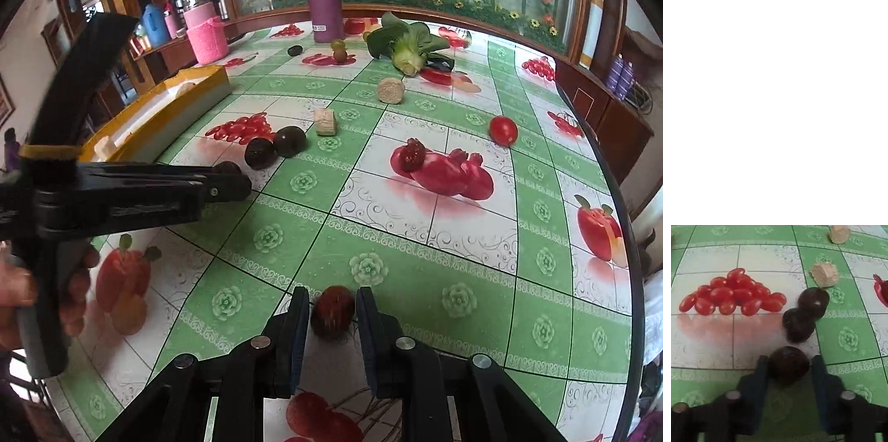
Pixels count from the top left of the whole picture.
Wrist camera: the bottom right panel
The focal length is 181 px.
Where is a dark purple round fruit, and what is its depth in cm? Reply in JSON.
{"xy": [789, 371], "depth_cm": 11.0}
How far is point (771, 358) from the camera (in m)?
0.116
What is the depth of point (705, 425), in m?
0.064
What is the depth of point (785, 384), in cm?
12.2
